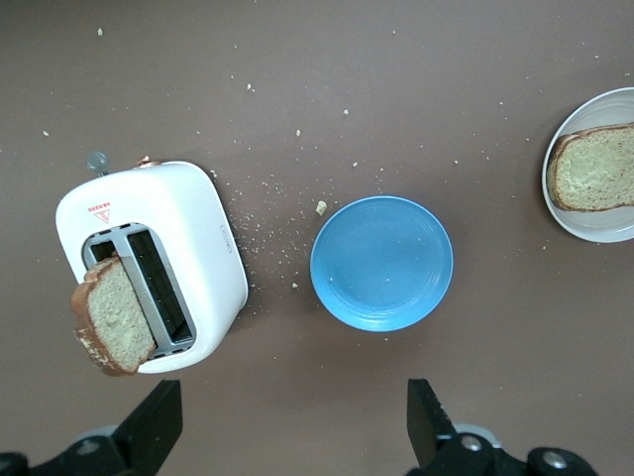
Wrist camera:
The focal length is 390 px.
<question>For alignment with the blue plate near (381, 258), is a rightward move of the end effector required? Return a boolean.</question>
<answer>true</answer>
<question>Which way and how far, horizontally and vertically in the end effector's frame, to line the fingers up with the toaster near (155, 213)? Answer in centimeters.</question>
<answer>left: 15.4, up: 7.1</answer>
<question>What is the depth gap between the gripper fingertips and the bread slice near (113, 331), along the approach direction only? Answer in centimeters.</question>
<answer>19.3</answer>
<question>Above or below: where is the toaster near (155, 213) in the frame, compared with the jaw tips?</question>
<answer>above</answer>
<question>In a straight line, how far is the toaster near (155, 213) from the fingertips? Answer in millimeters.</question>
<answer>281</answer>
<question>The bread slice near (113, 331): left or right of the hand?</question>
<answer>left</answer>
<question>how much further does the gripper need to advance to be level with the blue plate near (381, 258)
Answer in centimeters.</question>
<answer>38.6</answer>
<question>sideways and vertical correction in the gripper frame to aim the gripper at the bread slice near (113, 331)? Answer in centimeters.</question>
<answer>left: 18.5, down: 3.9</answer>
